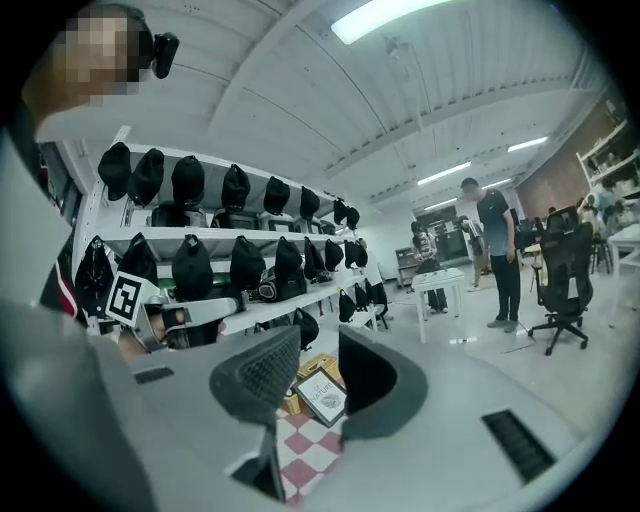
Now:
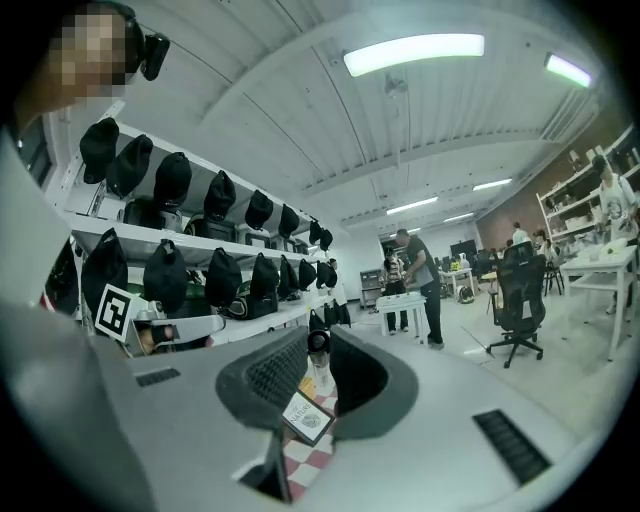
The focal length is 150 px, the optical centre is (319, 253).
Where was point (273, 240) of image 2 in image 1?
[297, 224]
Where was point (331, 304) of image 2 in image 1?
[363, 284]
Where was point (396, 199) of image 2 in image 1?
[426, 168]
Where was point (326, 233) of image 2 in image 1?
[352, 211]
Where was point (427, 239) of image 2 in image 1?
[465, 210]
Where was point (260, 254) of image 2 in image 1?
[282, 238]
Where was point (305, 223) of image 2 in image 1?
[328, 203]
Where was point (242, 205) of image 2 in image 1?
[262, 194]
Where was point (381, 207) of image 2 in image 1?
[411, 178]
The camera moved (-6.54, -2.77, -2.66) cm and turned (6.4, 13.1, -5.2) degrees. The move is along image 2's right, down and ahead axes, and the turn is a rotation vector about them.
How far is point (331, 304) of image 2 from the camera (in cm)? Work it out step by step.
Match in image 1: (363, 284)
Lens distortion: small
With the camera's turn undone = (363, 284) rotated by (-6.4, -13.1, 5.2) degrees = (325, 303)
Shift in x = 325 - 331 = -6 px, too small to triangulate
Estimated depth ≈ 151.3 cm
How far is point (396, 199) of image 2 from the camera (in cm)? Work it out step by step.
Match in image 1: (426, 168)
Lens distortion: too large to triangulate
Estimated depth ≈ 345.5 cm
